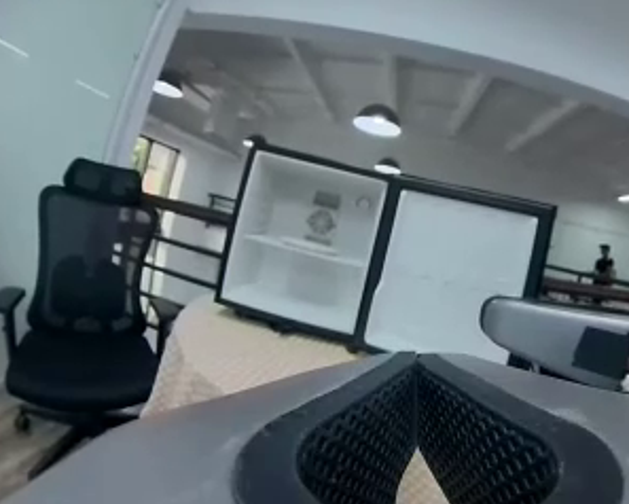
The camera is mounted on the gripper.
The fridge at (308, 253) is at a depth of 900mm.
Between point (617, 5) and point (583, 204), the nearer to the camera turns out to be point (617, 5).
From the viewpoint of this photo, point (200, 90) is 4240mm away.
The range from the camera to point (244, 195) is 883mm.
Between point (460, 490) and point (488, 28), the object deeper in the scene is point (488, 28).
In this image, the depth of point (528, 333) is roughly 128mm.
